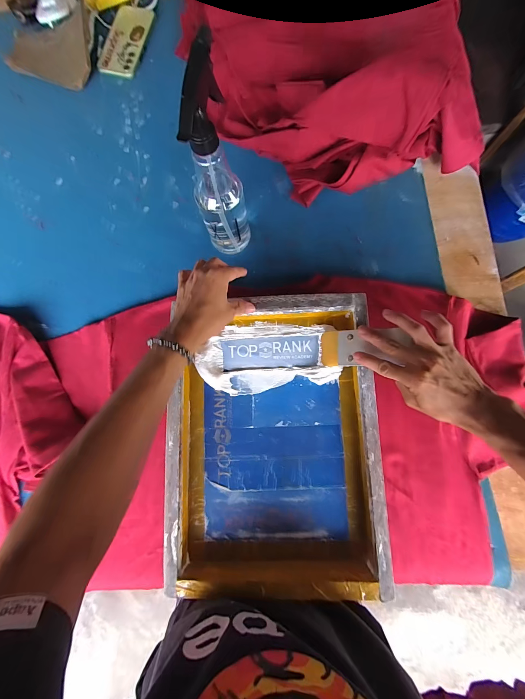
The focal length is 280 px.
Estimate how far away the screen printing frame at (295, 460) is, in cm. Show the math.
Edge pixels: (278, 295), (278, 597)
Real size: about 43.8 cm
Apparent size = 597 - 295 = 302 px
Distance = focal length * real size / apparent size = 280 * 43.8 / 302 = 40.6 cm
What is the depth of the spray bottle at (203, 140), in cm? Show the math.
Edge pixels: (194, 38), (239, 253)
Real size: about 28.4 cm
Apparent size = sqrt((239 - 194)^2 + (253 - 38)^2) = 220 px
Distance = focal length * real size / apparent size = 280 * 28.4 / 220 = 36.1 cm
